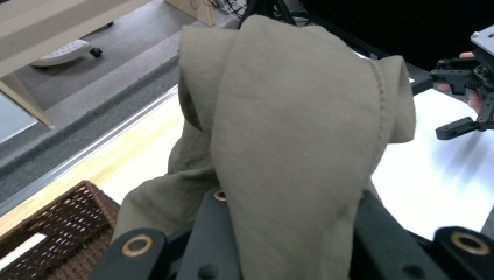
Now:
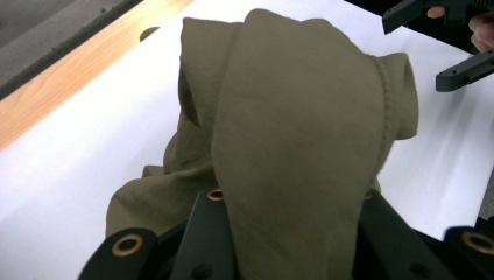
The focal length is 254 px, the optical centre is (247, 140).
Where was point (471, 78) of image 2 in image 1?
[457, 133]
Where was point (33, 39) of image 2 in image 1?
[125, 70]
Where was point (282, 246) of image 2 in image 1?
moved
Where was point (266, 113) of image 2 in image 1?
moved
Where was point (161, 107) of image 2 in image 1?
hidden
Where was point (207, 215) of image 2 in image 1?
on the gripper
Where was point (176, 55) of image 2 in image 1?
hidden
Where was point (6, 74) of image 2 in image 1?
[103, 96]
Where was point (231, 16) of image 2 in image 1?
hidden
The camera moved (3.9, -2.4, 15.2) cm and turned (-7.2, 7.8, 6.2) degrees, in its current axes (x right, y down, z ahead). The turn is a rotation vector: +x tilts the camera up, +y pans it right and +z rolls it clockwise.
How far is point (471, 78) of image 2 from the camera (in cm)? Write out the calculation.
In image 1: (457, 133)
Lens distortion: small
Without the rotation = (457, 133) rotated by (7.2, -7.8, -6.2) degrees = (404, 84)
Parallax in x = 404 − 471 = -67 px
Pixels from centre = 404 − 247 = 157 px
Depth = (focal length × move right − pixels from centre × move ahead) ÷ parallax = (254 × 3.9 − 157 × 15.2) ÷ (-67) = (990.6 − 2386.4) ÷ (-67) = -1395.8 ÷ (-67) = 20.8 cm
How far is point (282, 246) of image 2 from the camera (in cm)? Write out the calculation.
In image 1: it moved, so can't triangulate
Depth by eye ≈ 6.1 cm
